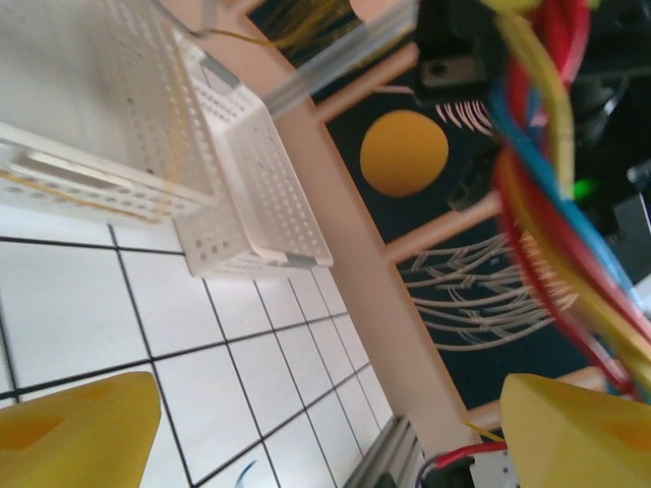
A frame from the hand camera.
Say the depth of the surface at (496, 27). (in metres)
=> 0.125 m
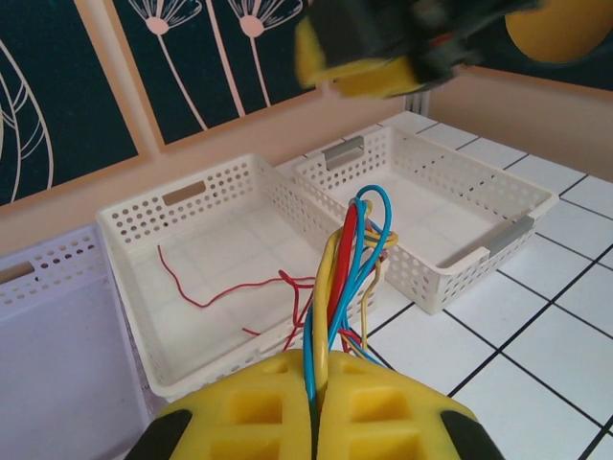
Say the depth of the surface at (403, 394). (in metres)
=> 0.070 m
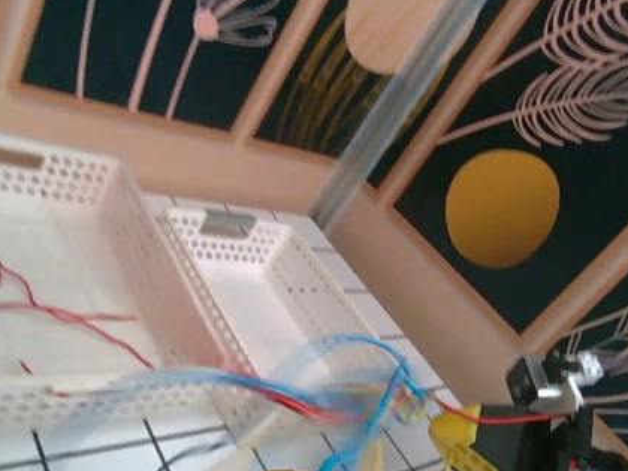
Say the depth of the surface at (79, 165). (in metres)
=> 0.680 m
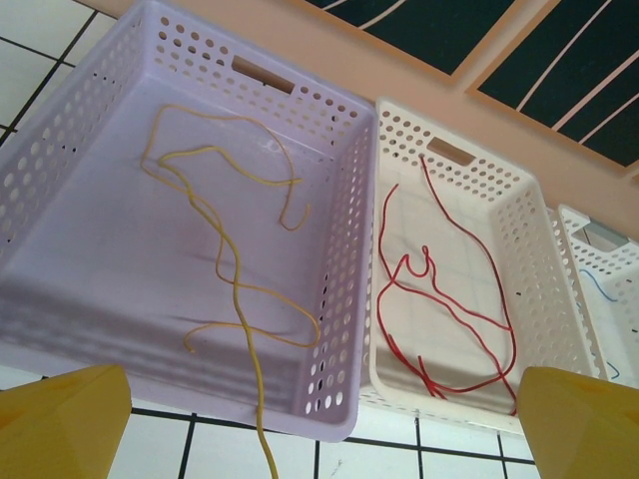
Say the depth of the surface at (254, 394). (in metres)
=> 0.307 m
